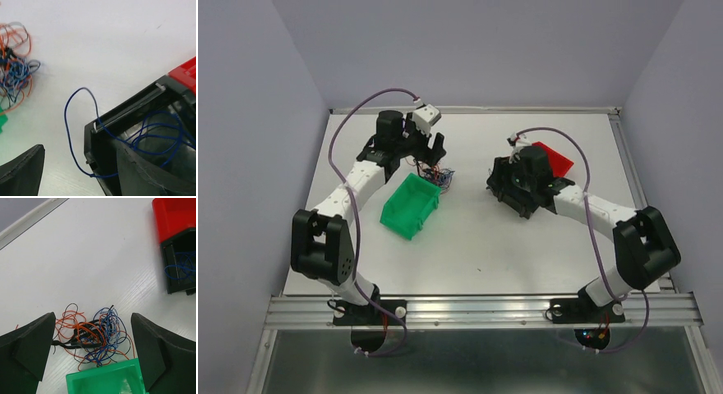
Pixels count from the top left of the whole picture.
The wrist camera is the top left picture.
<question>Should the hand be moved left or right to match up with the black bin at [136, 126]?
A) left B) right</question>
<answer>B)</answer>
<question>Forward distance along the approach axis, fingertips to the black bin at [136, 126]?
A) 15cm B) 8cm C) 5cm</question>
<answer>B)</answer>
